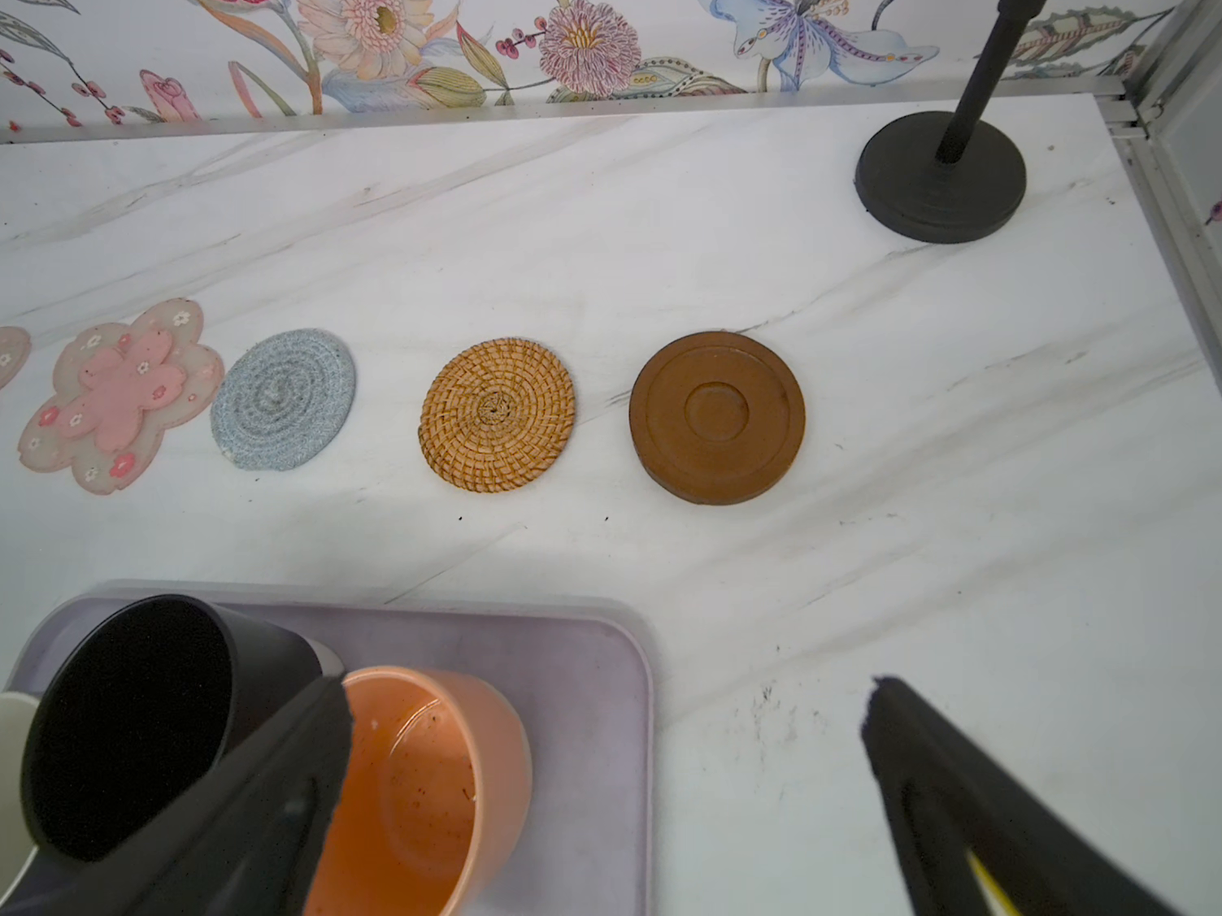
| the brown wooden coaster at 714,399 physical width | 10.8 cm. |
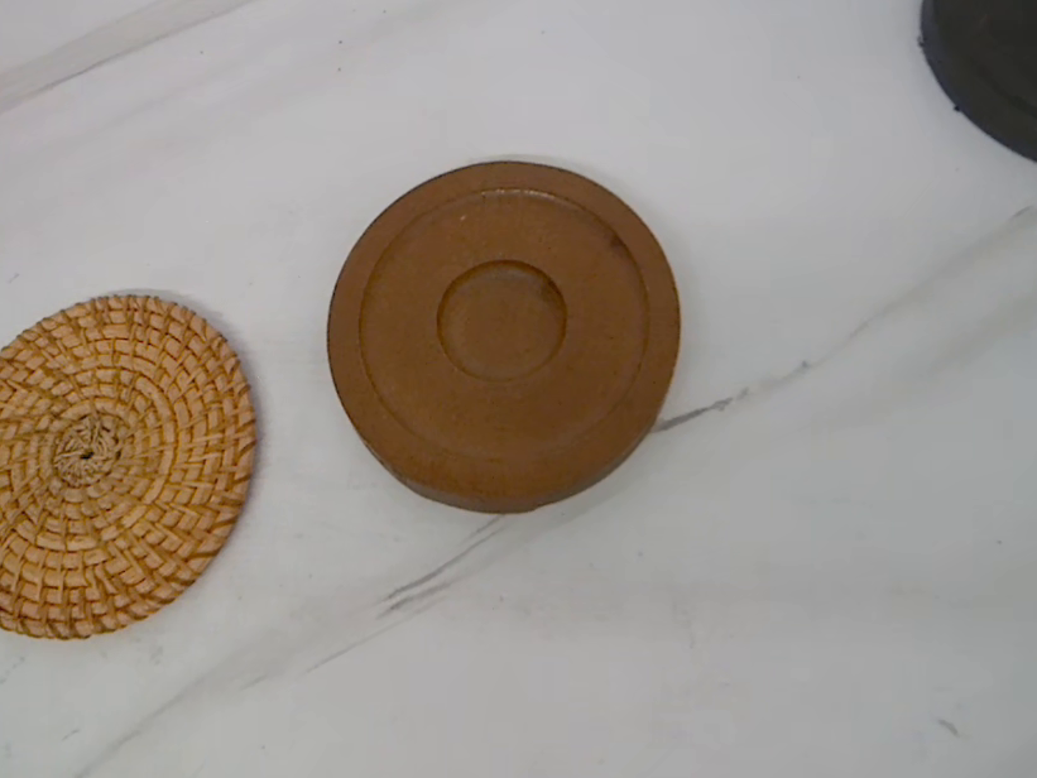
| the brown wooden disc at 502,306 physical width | 10.7 cm. |
